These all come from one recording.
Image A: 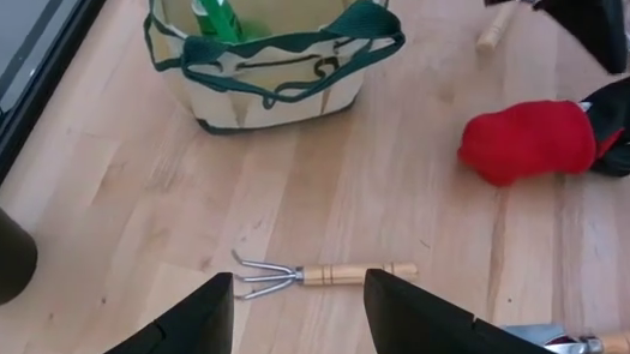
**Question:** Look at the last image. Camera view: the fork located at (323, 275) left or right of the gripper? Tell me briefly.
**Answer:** The fork located at (323, 275)? right.

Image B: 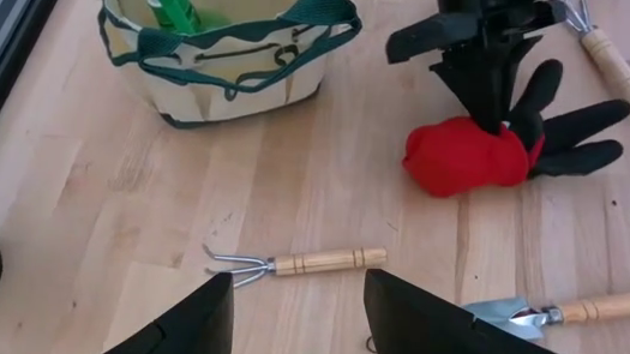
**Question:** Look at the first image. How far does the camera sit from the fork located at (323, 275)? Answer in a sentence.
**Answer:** Its depth is about 33 cm.

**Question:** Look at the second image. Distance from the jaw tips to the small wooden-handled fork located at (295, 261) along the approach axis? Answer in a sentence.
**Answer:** The small wooden-handled fork located at (295, 261) is 20 cm ahead.

